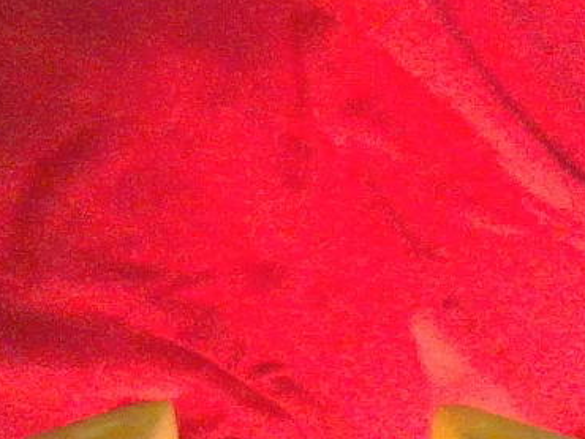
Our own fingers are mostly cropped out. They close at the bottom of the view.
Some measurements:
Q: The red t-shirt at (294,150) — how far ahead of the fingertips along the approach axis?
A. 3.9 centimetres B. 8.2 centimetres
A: B
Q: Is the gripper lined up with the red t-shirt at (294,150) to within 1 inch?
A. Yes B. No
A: A
